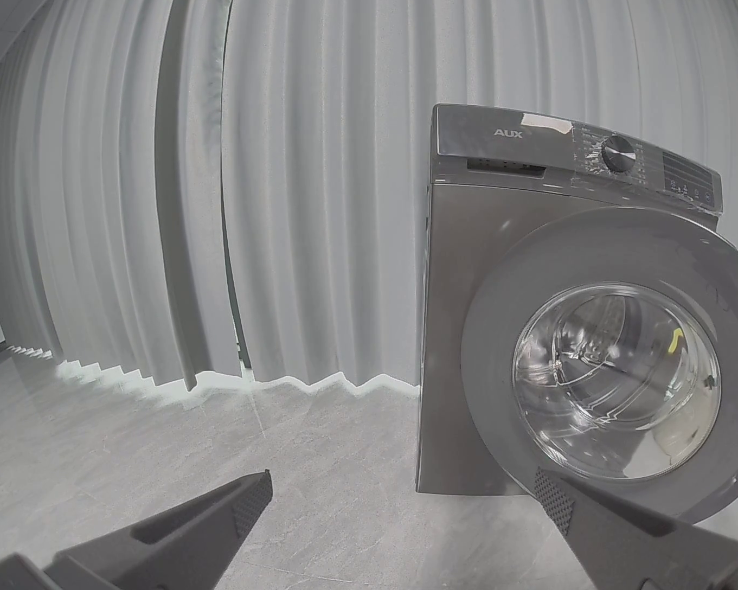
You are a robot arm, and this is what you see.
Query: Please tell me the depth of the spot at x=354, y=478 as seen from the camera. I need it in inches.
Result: ~26.8 inches.
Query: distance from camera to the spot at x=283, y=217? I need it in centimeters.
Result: ~97.0 centimeters.
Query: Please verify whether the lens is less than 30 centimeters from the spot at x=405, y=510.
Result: No.
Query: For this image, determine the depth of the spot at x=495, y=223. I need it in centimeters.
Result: ~40.6 centimeters.
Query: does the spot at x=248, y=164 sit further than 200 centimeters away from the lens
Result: No.
